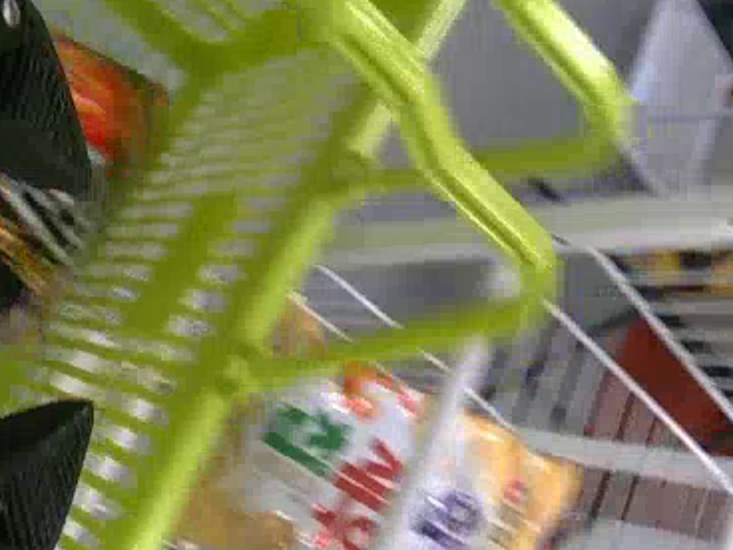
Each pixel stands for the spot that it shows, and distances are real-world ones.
Distance between the spot at pixel <22, 58> and the spot at pixel <110, 373> please
Answer in a sentence. -> The distance separating the spot at pixel <22, 58> and the spot at pixel <110, 373> is roughly 7.9 inches.
From the camera, how far is the spot at pixel <22, 58>? Answer in a sentence. -> The spot at pixel <22, 58> appears at a camera distance of 6.0 inches.
What's the camera depth reading for the spot at pixel <138, 351>? Answer in a sentence. -> From where the picture was taken, the spot at pixel <138, 351> is about 12.9 inches away.
